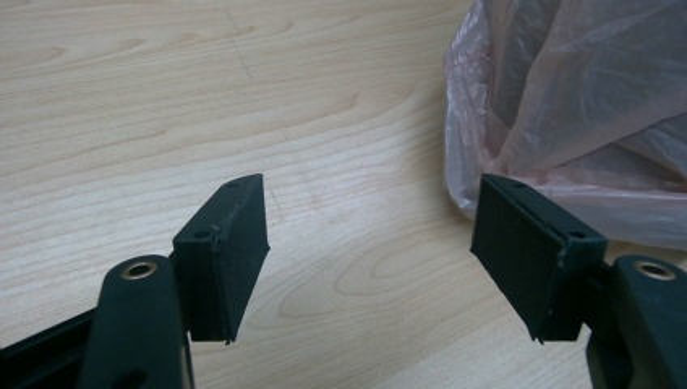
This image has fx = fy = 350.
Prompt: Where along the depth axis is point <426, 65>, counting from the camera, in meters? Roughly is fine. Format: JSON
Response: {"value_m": 0.30}

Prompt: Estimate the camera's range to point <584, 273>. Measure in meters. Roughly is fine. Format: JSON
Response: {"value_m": 0.07}

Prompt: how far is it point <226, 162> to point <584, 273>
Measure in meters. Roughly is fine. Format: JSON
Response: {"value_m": 0.18}

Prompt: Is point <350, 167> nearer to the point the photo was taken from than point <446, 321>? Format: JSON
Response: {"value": false}

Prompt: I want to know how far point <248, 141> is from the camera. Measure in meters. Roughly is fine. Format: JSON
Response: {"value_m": 0.22}

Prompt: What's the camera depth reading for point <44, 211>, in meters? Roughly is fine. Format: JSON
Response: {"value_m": 0.17}

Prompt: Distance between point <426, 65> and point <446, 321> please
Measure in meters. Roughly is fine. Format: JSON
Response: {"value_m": 0.21}

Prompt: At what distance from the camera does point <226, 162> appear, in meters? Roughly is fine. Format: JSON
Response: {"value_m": 0.21}

